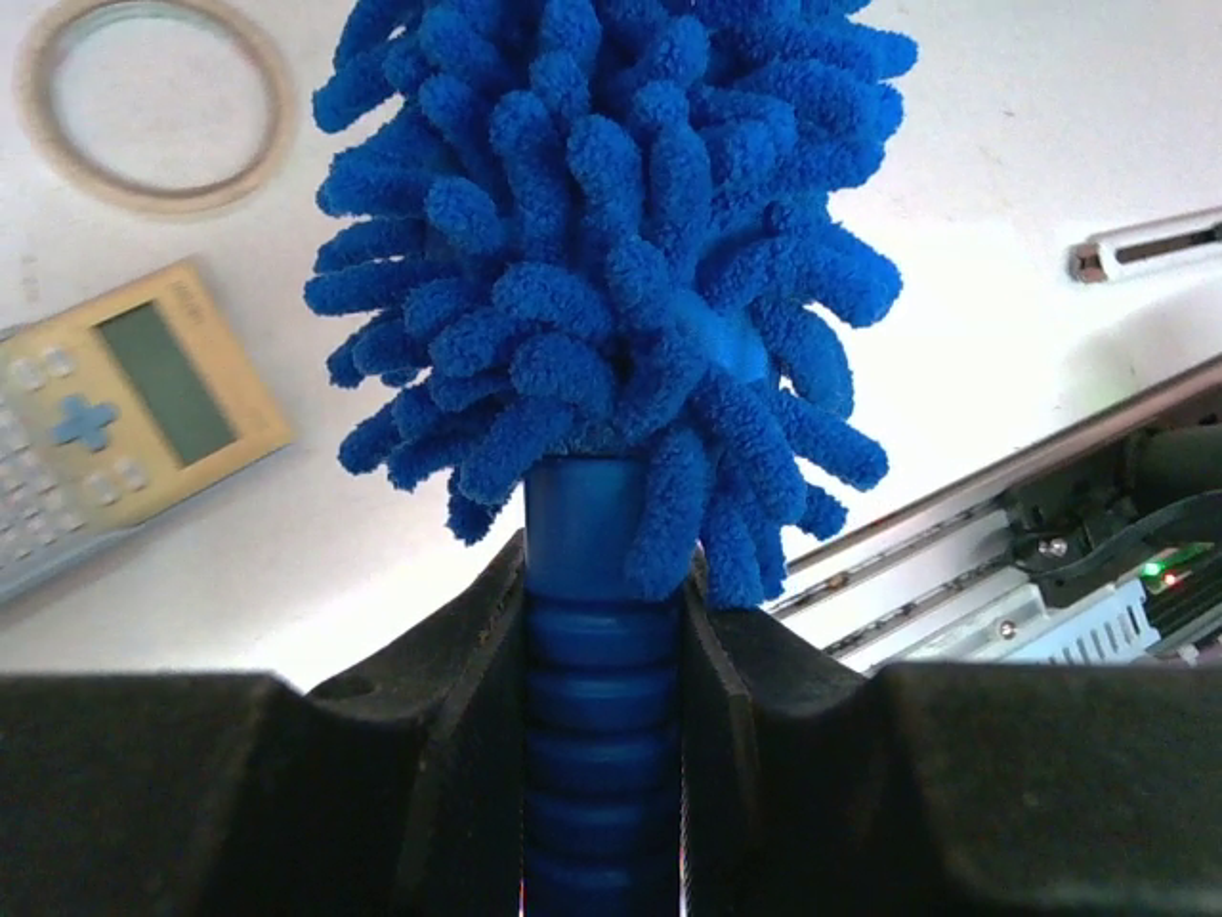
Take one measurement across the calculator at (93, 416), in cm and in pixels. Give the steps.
Actual size ≈ 7.8 cm
Edges: (43, 321), (148, 519)
Apparent size = sqrt((148 - 43)^2 + (519 - 321)^2) = 224 px
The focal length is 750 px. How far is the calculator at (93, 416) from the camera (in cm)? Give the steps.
Distance from the camera = focal length * actual size / apparent size = 750 * 7.8 / 224 = 26.1 cm
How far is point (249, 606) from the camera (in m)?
0.288
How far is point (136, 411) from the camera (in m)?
0.268
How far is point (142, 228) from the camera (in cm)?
28.7
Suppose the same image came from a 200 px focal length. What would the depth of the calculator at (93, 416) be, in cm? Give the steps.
Distance from the camera = focal length * actual size / apparent size = 200 * 7.8 / 224 = 7.0 cm
